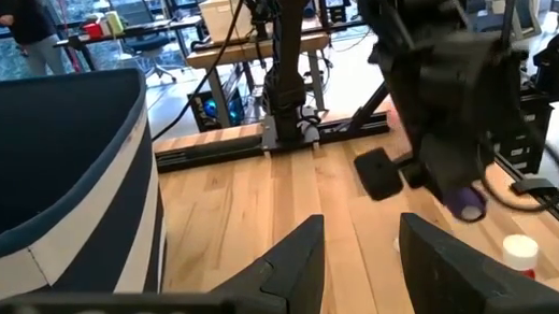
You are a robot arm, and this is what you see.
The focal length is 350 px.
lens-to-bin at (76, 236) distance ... 8.2 inches.
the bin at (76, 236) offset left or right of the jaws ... Left by 6.5 inches.
